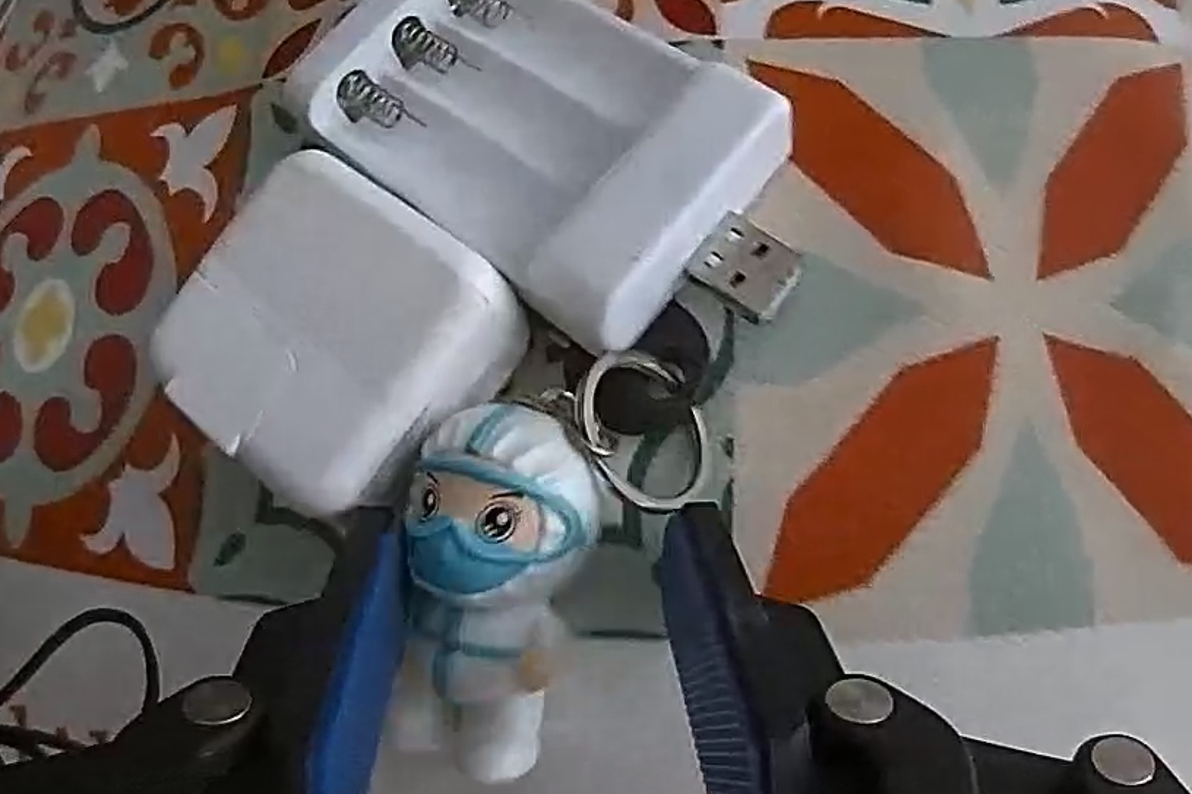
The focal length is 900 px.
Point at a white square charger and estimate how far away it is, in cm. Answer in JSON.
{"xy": [340, 334], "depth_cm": 12.3}
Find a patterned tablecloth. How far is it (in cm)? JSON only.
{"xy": [1181, 173], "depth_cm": 12.5}
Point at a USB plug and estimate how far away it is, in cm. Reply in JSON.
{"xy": [748, 266], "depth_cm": 13.3}
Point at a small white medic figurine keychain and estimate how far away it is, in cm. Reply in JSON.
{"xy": [493, 582], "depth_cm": 10.8}
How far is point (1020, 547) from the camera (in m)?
0.117
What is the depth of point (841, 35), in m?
0.149
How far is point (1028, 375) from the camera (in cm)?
12.4
